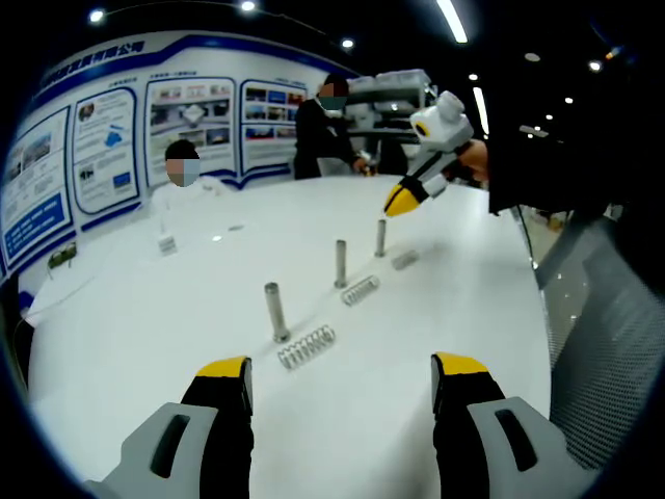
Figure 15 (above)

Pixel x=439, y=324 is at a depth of 8.0 inches.
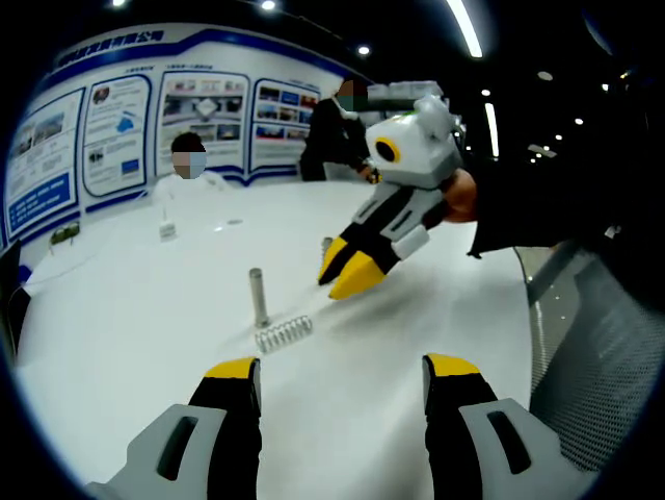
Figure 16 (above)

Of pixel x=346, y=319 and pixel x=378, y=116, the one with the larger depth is pixel x=378, y=116.
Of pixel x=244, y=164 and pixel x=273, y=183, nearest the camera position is pixel x=244, y=164.
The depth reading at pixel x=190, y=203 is 26.8 inches.
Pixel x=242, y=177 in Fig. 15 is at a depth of 82.7 inches.
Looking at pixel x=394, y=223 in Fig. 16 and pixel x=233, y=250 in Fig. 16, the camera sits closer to pixel x=394, y=223 in Fig. 16.
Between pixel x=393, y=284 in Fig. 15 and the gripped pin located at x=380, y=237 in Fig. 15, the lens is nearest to pixel x=393, y=284 in Fig. 15.
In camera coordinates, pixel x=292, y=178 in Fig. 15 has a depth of 102.9 inches.
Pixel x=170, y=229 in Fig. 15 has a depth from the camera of 19.2 inches.
